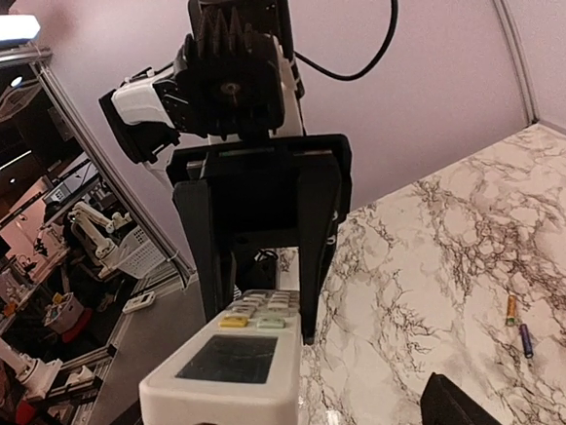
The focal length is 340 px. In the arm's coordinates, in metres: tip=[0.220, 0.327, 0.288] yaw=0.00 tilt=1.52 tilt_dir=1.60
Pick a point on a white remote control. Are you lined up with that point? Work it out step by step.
White remote control: pixel (218, 404)
Spot straight below the gripper: (301, 399)
Gap right in the picture: about 0.000 m
Gap up in the picture: about -0.022 m
Picture right, in the arm's axes = (cos(yaw), sin(yaw)) = (cos(0.00), sin(0.00)) = (1.000, 0.000)
Picture up, in the arm's axes = (-sin(yaw), cos(yaw)) = (0.000, 1.000)
Move = gap right * picture right + gap up * picture up = 0.000 * (1.000, 0.000) + (-0.022) * (0.000, 1.000) = (0.000, -0.022) m
Goal = tip + move = (0.220, 0.327) + (0.000, -0.022) = (0.220, 0.305) m
Distance to move = sqrt(0.000^2 + (-0.022)^2) = 0.022 m
Lined up (within 0.02 m)? 0.022 >= 0.02, so no
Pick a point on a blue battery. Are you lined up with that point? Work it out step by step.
Blue battery: pixel (528, 348)
Spot straight below the gripper: (301, 399)
Gap right in the picture: about 0.154 m
Gap up in the picture: about 0.137 m
Picture right, in the arm's axes = (cos(yaw), sin(yaw)) = (cos(0.00), sin(0.00)) = (1.000, 0.000)
Picture up, in the arm's axes = (-sin(yaw), cos(yaw)) = (0.000, 1.000)
Move = gap right * picture right + gap up * picture up = 0.154 * (1.000, 0.000) + 0.137 * (0.000, 1.000) = (0.154, 0.137) m
Goal = tip + move = (0.220, 0.327) + (0.154, 0.137) = (0.374, 0.464) m
Distance to move = sqrt(0.154^2 + 0.137^2) = 0.206 m
Lined up (within 0.02 m)? 0.206 >= 0.02, so no
